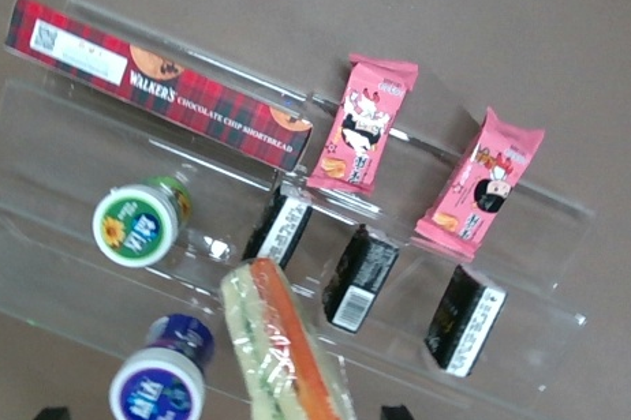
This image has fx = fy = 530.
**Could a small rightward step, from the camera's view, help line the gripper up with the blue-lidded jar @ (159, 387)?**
no

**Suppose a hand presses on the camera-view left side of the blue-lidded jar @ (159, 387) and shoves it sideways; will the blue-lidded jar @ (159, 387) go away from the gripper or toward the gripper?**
toward the gripper

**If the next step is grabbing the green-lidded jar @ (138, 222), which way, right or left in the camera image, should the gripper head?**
left

